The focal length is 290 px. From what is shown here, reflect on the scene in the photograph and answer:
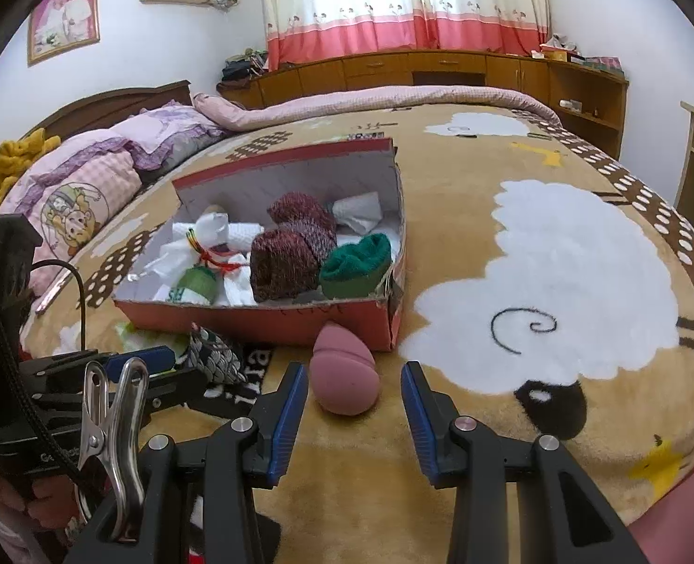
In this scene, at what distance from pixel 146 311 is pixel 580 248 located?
0.415 m

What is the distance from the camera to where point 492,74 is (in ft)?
5.204

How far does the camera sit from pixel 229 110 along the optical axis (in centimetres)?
112.2

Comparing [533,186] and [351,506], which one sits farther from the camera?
[533,186]

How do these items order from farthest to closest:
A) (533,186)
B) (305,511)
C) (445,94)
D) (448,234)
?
1. (445,94)
2. (533,186)
3. (448,234)
4. (305,511)

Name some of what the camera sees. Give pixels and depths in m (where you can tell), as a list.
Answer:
- pink egg-shaped sponge [344, 378]: 0.141 m
- green knit roll [355, 266]: 0.171 m
- rolled pink quilt [378, 101]: 0.968 m
- metal clip [115, 424]

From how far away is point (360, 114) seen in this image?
888 millimetres

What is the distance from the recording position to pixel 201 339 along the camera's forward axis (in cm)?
17.0

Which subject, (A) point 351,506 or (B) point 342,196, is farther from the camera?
(B) point 342,196

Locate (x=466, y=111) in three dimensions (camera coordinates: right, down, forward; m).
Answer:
(0.384, -0.566, 0.767)

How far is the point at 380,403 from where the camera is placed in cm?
15.7

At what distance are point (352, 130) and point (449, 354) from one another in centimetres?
70.3

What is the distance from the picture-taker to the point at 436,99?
0.912 m

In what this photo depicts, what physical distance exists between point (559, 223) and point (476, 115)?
661 millimetres

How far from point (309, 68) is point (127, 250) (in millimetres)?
2232

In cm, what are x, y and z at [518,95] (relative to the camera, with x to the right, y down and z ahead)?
(67.6, -76.4, 81.8)

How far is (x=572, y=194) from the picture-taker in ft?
0.953

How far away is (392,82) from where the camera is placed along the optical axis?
186.2 cm
